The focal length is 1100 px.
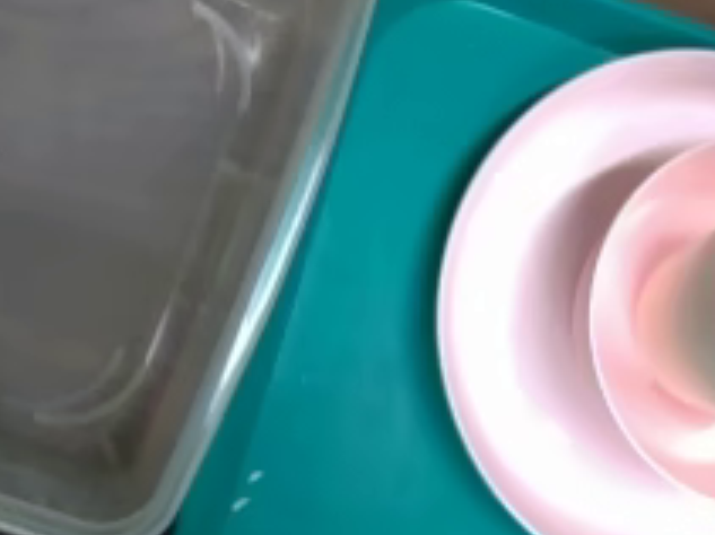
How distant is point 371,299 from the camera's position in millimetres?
377

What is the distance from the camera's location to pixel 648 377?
350 millimetres

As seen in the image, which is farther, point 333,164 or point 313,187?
point 333,164

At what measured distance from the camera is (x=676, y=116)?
38.7 cm

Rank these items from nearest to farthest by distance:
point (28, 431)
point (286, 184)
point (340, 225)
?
point (286, 184)
point (28, 431)
point (340, 225)

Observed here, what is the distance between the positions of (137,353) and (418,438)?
0.099m

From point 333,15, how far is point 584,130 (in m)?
0.128

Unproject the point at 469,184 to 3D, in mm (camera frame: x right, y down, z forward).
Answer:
(39, -28, 386)

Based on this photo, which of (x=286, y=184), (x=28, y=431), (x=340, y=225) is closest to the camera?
(x=286, y=184)

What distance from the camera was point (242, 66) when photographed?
14.82 inches

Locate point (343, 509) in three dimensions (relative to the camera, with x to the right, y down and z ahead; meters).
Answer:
(-0.005, 0.082, 0.369)

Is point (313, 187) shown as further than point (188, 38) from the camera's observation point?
No

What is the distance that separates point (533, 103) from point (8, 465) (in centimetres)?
21.5

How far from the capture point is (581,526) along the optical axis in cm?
36.7

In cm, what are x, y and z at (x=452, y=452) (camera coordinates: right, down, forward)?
(3.3, 6.4, 37.7)

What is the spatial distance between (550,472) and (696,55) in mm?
151

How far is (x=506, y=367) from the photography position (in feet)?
1.206

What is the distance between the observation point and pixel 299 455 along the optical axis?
0.368 meters

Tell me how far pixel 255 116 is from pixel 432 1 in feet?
0.243

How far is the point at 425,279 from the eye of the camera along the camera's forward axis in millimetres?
381

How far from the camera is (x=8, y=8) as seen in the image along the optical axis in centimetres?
36.6

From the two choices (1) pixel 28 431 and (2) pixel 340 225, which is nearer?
(1) pixel 28 431

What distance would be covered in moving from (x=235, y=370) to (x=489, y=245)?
0.129 metres
